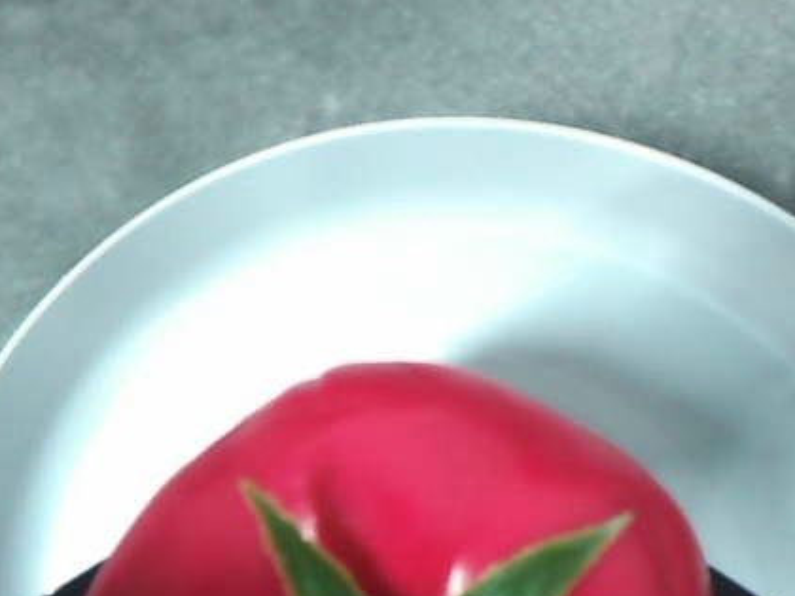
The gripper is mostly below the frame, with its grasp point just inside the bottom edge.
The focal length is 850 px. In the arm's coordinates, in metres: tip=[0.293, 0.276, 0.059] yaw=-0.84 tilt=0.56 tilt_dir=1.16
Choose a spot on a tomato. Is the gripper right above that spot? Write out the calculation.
Tomato: at (411, 481)
Where the gripper would land: (398, 581)
Gap right in the picture ≈ 0.011 m
Gap up in the picture ≈ 0.015 m
Picture right, in the arm's axes = (cos(yaw), sin(yaw)) = (cos(-0.84), sin(-0.84)) = (0.667, -0.745)
Picture up, in the arm's axes = (-sin(yaw), cos(yaw)) = (0.745, 0.667)
Move = gap right × picture right + gap up × picture up = 0.011 × (0.667, -0.745) + 0.015 × (0.745, 0.667) = (0.019, 0.002) m
Goal = tip + move = (0.293, 0.276) + (0.019, 0.002) = (0.312, 0.278) m
Distance to move = √(0.019² + 0.002²) = 0.019 m
Lined up (within 0.02 m)? 0.019 < 0.02, so yes
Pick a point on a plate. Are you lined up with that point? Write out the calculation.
Plate: at (576, 265)
Where the gripper would land: (398, 581)
Gap right in the picture ≈ 0.025 m
Gap up in the picture ≈ 0.052 m
Picture right, in the arm's axes = (cos(yaw), sin(yaw)) = (cos(-0.84), sin(-0.84)) = (0.667, -0.745)
Picture up, in the arm's axes = (-sin(yaw), cos(yaw)) = (0.745, 0.667)
Move = gap right × picture right + gap up × picture up = 0.025 × (0.667, -0.745) + 0.052 × (0.745, 0.667) = (0.055, 0.016) m
Goal = tip + move = (0.293, 0.276) + (0.055, 0.016) = (0.348, 0.292) m
Distance to move = √(0.055² + 0.016²) = 0.057 m
Lined up (within 0.02 m)? 0.057 ≥ 0.02, so no
